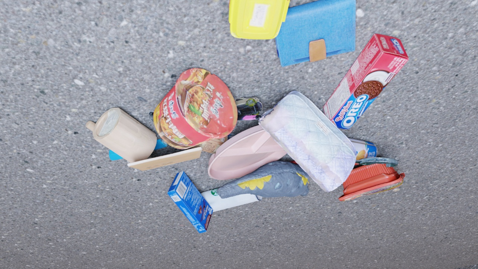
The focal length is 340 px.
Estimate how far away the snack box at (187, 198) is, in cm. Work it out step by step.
Endpoints: (173, 179), (208, 223)
Real span ~ 15.3 cm
Span in the image = sqrt((208 - 173)**2 + (223 - 179)**2) = 56 px
Distance = focal length * real span / span in the image = 340 * 15.3 / 56 = 92.9 cm
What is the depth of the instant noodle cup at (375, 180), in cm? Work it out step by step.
Endpoints: (343, 188), (404, 172)
Real span ~ 16.8 cm
Span in the image = sqrt((404 - 343)**2 + (188 - 172)**2) = 63 px
Distance = focal length * real span / span in the image = 340 * 16.8 / 63 = 90.7 cm
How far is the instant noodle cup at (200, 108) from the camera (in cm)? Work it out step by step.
Endpoints: (152, 113), (237, 112)
Real span ~ 16.0 cm
Span in the image = sqrt((237 - 152)**2 + (113 - 112)**2) = 85 px
Distance = focal length * real span / span in the image = 340 * 16.0 / 85 = 64.0 cm
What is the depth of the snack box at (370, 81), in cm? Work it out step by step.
Endpoints: (399, 39), (330, 120)
Real span ~ 20.7 cm
Span in the image = sqrt((399 - 330)**2 + (120 - 39)**2) = 106 px
Distance = focal length * real span / span in the image = 340 * 20.7 / 106 = 66.4 cm
